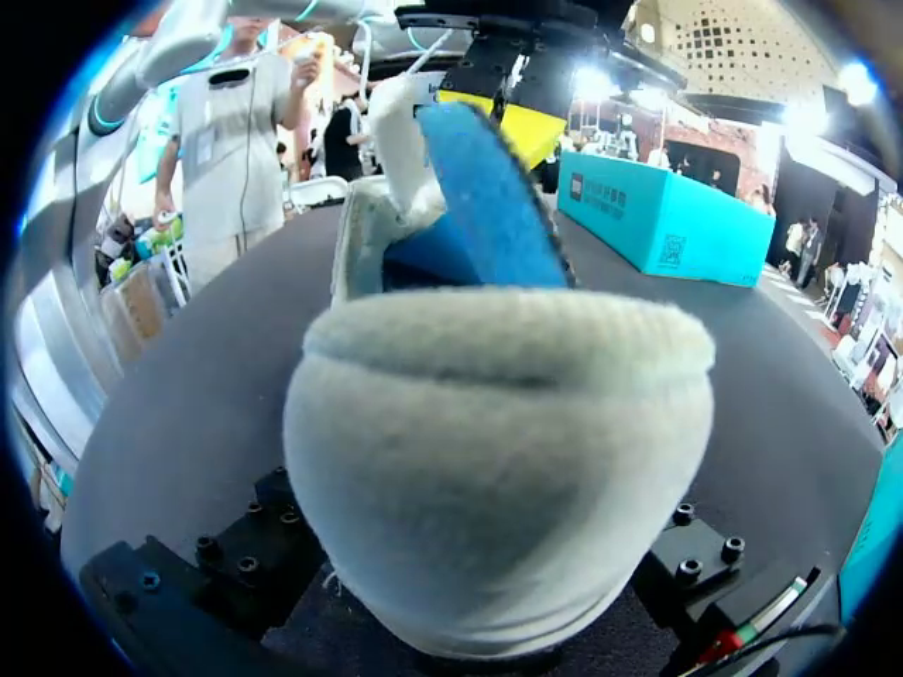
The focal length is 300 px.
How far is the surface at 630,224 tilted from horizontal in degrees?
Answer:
88 deg.
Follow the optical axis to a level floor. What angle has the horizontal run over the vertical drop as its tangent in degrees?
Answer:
53 deg.
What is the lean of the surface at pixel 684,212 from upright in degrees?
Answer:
2 deg.
